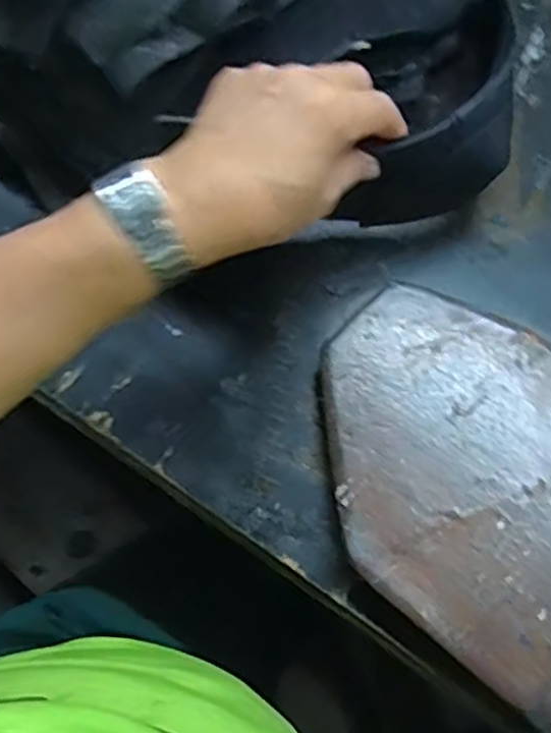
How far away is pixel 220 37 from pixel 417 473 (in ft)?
0.869

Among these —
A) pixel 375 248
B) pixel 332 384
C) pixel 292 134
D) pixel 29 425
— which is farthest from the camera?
pixel 29 425

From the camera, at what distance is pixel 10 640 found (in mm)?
469

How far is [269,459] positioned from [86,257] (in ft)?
0.519

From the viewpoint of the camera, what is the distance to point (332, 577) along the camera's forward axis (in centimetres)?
37.5

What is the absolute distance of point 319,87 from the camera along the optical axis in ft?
1.068

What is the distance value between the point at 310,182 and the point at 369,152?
0.221ft

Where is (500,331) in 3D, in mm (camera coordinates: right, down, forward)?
(136, -20, 405)

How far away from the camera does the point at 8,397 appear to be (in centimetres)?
33.0

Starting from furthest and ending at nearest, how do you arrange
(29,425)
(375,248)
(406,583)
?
(29,425), (375,248), (406,583)

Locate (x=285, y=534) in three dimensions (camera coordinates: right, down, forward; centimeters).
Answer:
(0.6, 9.7, 38.7)

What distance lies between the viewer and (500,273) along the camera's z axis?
17.64 inches

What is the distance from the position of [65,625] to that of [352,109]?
375 mm

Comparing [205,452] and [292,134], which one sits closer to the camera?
[292,134]

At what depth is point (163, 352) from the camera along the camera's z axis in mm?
434

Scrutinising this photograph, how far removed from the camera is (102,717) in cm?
32.5

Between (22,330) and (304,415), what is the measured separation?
6.60 inches

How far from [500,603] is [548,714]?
57 millimetres

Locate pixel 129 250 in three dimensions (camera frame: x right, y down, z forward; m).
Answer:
(-0.063, -0.050, 0.315)

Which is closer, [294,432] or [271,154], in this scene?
[271,154]

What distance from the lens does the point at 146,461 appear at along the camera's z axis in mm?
408

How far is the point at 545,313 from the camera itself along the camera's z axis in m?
0.437

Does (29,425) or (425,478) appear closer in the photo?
(425,478)
